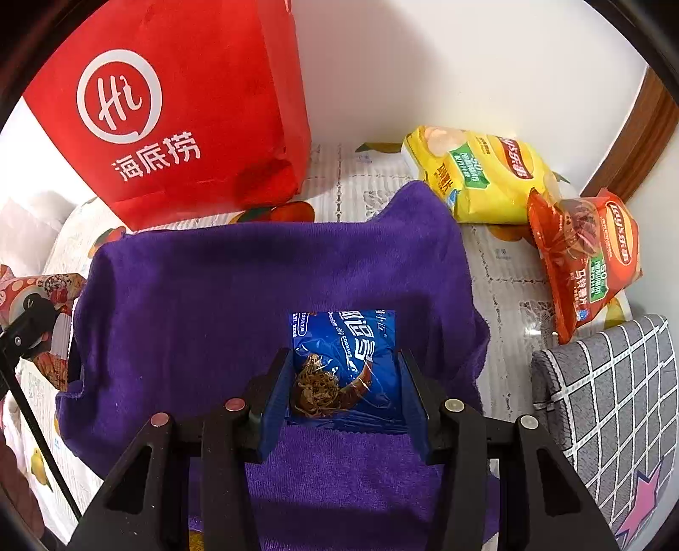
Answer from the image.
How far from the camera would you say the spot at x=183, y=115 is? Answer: About 0.119 m
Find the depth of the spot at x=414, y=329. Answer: About 0.165 m
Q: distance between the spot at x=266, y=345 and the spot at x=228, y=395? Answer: About 0.044 m
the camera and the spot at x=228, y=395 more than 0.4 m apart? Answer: Nope
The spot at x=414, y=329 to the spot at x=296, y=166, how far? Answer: About 0.157 m
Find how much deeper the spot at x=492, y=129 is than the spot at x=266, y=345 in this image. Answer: About 0.074 m
